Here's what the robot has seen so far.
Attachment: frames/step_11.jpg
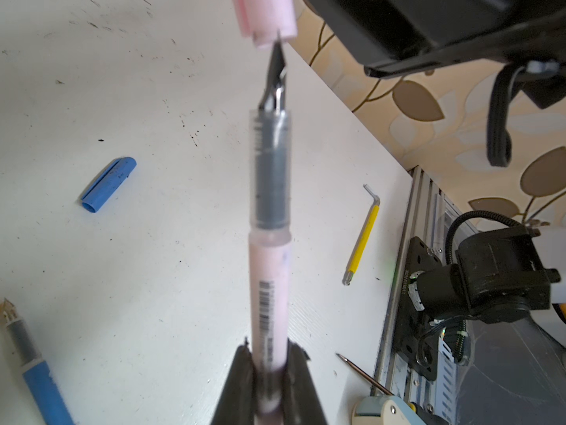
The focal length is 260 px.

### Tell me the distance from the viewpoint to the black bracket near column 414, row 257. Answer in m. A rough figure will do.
0.43m

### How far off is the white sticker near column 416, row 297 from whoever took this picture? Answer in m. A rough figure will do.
0.38m

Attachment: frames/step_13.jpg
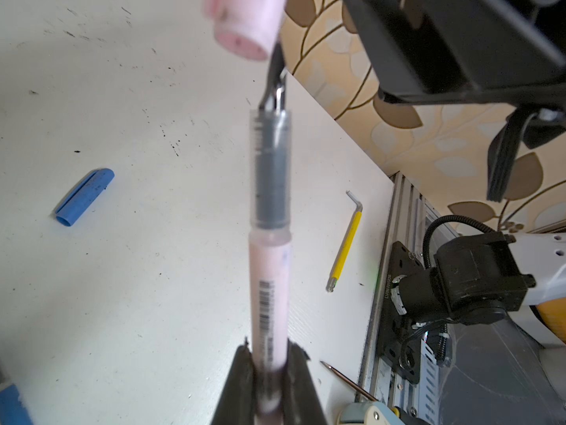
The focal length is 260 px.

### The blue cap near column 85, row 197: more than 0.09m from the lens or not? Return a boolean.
true

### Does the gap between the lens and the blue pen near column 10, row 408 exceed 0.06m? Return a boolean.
true

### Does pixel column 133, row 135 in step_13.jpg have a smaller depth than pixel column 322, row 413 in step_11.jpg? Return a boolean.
false

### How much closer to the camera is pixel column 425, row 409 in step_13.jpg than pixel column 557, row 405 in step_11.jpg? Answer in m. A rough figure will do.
0.16m

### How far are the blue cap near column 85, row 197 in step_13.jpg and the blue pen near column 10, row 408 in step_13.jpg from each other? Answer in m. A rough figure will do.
0.14m

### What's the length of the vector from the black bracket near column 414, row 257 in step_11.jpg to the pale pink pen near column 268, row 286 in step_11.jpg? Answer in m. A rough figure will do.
0.43m

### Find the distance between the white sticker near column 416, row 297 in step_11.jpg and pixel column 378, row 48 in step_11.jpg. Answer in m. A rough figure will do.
0.36m

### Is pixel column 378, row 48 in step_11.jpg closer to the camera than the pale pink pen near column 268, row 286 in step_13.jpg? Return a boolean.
false

